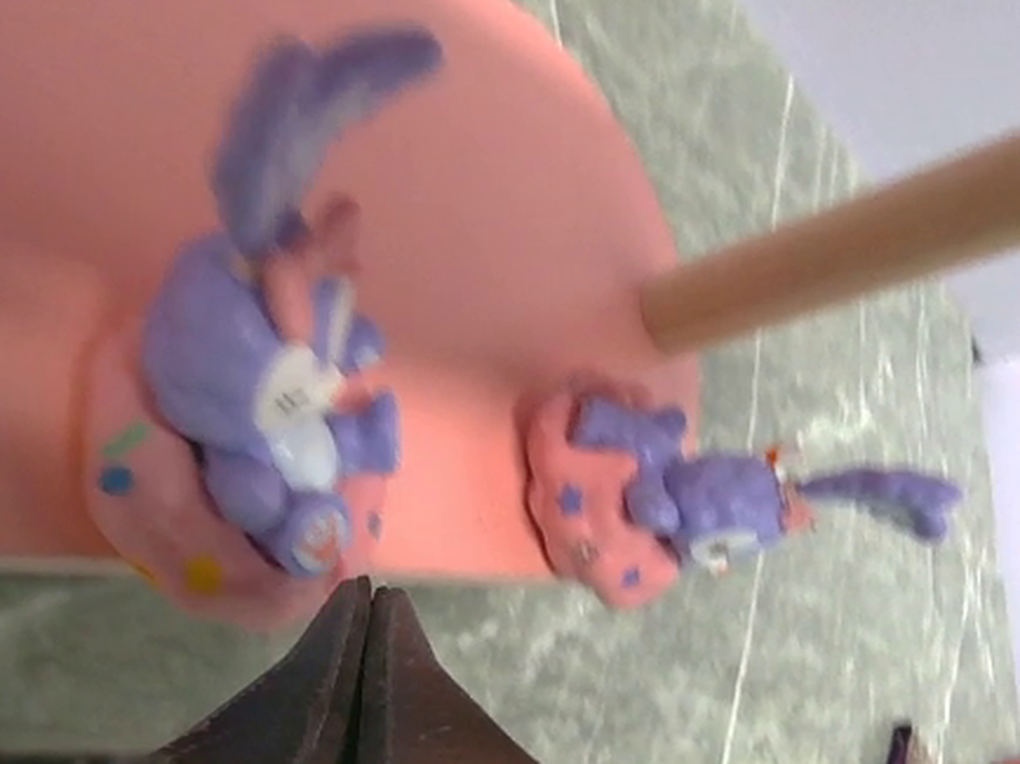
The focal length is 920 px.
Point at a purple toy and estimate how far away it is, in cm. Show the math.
Location: (259, 351)
Edge pixels: (255, 542), (307, 48)
Size in the image = sqrt((307 - 255)**2 + (542 - 48)**2) = 497 px
True size ~ 7.2 cm
Depth = focal length * true size / size in the image = 920 * 7.2 / 497 = 13.3 cm
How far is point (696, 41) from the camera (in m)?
0.453
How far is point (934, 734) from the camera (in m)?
0.504
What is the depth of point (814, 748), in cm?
39.7
